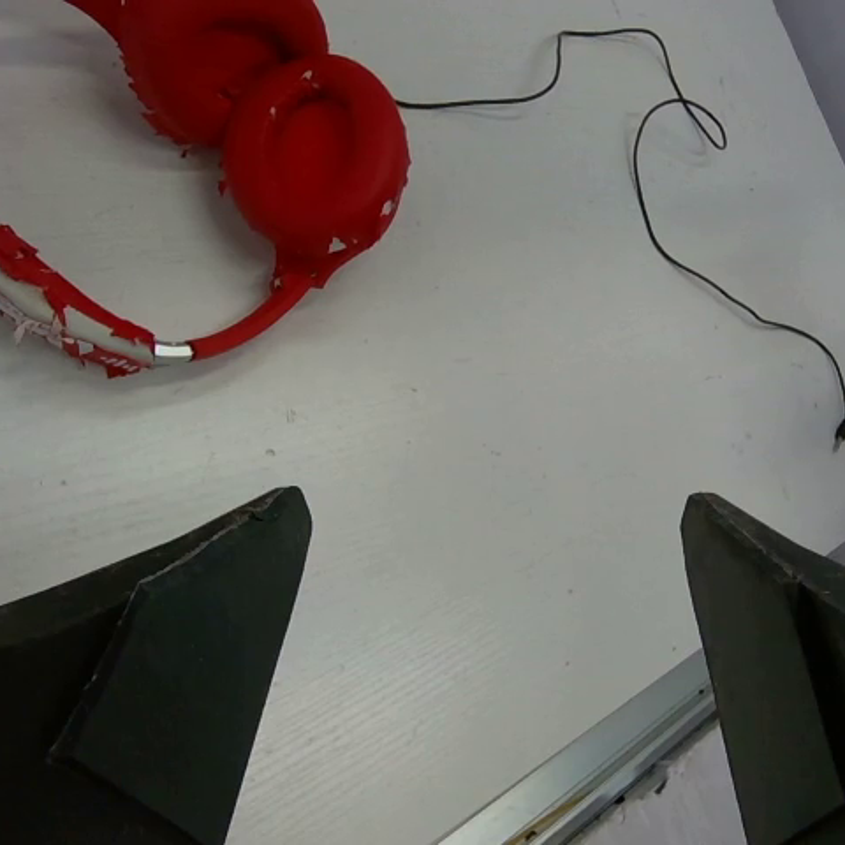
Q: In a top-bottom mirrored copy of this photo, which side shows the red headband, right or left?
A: left
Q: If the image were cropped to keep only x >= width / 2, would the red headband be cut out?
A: yes
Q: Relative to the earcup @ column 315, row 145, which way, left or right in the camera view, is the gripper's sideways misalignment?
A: right
